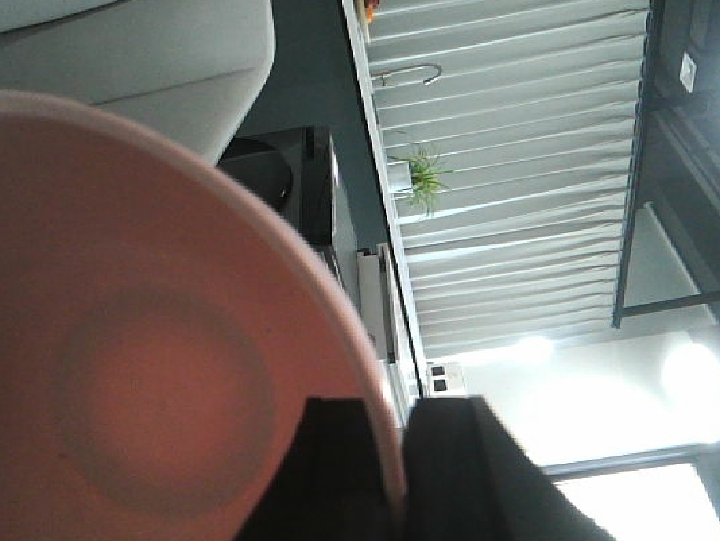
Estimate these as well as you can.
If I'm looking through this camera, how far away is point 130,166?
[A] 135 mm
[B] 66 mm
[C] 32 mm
A
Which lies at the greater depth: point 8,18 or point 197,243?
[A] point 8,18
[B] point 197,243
A
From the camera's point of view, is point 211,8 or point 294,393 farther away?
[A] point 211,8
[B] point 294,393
A
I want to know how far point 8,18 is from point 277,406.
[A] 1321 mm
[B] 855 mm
B
